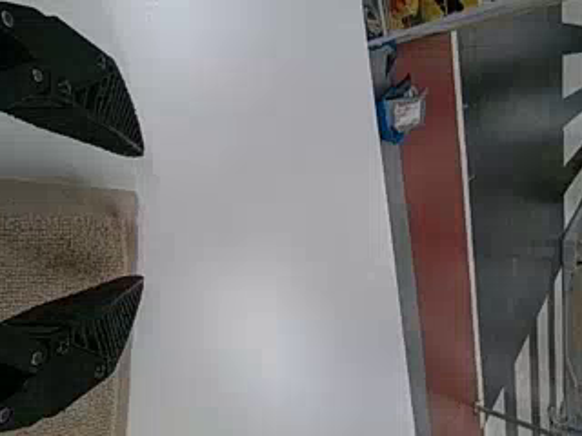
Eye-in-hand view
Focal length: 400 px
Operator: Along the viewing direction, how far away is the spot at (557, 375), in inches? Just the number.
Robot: 213.1
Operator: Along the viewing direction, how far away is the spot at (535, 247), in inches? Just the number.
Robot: 171.7
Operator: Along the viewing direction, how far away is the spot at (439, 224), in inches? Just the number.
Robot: 99.9
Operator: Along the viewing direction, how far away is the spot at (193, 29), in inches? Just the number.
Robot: 9.7
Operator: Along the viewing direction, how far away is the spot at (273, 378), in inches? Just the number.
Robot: 12.3
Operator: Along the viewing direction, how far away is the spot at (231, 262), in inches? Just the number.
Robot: 10.9
